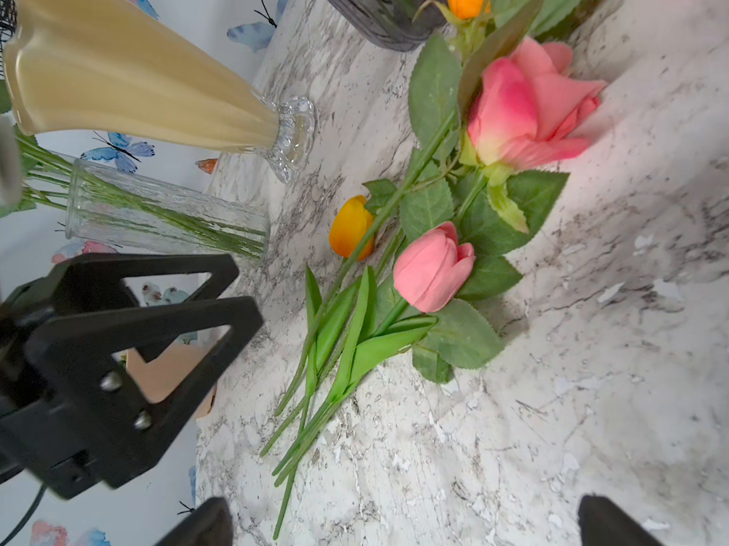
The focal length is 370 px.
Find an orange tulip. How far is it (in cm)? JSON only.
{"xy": [354, 220], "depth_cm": 27.5}
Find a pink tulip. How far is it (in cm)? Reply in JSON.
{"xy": [432, 270], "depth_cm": 19.1}
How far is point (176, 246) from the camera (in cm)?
42.8
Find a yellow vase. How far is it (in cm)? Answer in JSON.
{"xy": [100, 70], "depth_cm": 27.9}
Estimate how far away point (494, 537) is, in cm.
19.4
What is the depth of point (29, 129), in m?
0.282
